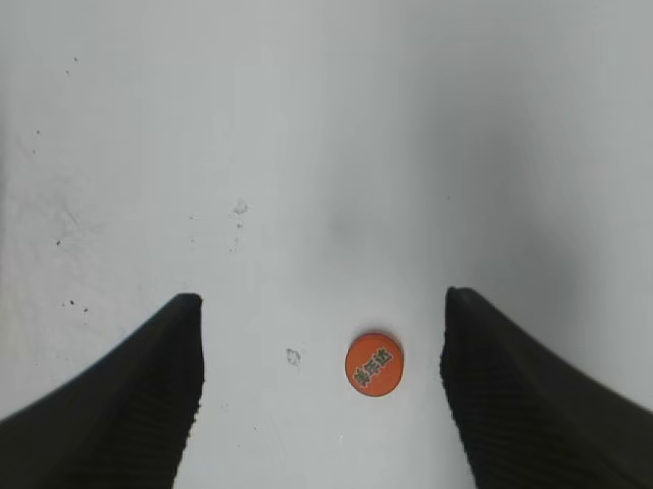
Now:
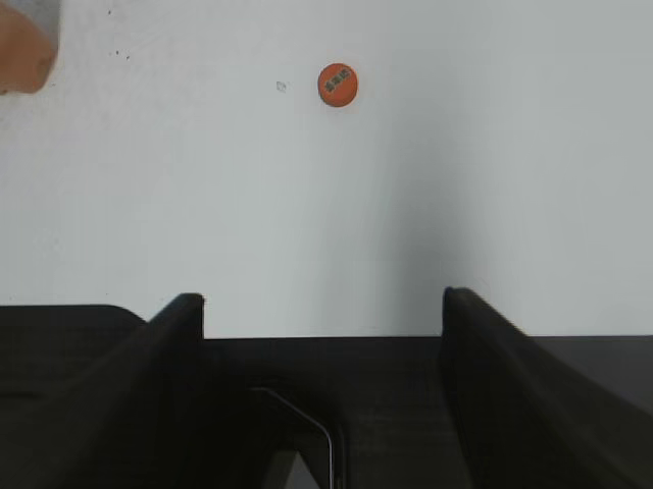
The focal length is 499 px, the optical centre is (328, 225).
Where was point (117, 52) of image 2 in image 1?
[72, 302]
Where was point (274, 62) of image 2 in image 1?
[283, 320]
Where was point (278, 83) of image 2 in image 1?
[289, 351]
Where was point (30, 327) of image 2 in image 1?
out of view
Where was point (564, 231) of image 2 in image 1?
out of view
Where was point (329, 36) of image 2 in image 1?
[358, 280]
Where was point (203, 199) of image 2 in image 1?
out of view
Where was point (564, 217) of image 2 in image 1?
out of view
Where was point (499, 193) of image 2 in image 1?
out of view
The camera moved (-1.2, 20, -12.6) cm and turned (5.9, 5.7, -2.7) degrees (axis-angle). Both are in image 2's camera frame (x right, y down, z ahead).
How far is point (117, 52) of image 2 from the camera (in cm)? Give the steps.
In image 1: (72, 302)
Lens distortion: small
Without the rotation = (72, 302) rotated by (-5.9, -5.7, 2.7) degrees = (-6, 348)
Parallax in y = 348 - 52 = 296 px
Pixels from centre = 348 - 225 = 123 px
Depth = (focal length * move down - pixels from centre * move ahead) / parallax = (499 * 20 - 123 * (-12.6)) / 296 = (9980 - (-1549.8)) / 296 = 11529.8 / 296 = 39.0 cm
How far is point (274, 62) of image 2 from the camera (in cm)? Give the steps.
In image 1: (283, 320)
Lens distortion: small
Without the rotation = (283, 320) rotated by (-5.9, -5.7, 2.7) degrees = (225, 373)
Parallax in y = 373 - 62 = 311 px
Pixels from centre = 373 - 225 = 148 px
Depth = (focal length * move down - pixels from centre * move ahead) / parallax = (499 * 20 - 148 * (-12.6)) / 311 = (9980 - (-1864.8)) / 311 = 11844.8 / 311 = 38.1 cm
